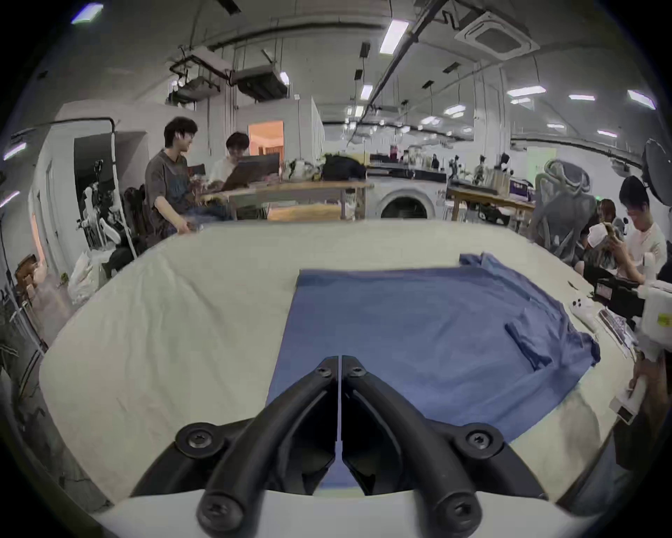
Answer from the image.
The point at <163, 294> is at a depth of 0.367 m.
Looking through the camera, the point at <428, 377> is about 0.227 m away.
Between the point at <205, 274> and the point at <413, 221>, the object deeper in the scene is the point at <413, 221>.
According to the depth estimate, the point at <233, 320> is 0.321 m from the camera.
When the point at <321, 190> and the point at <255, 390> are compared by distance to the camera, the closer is the point at <255, 390>.
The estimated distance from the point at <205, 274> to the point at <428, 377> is 0.546 m.
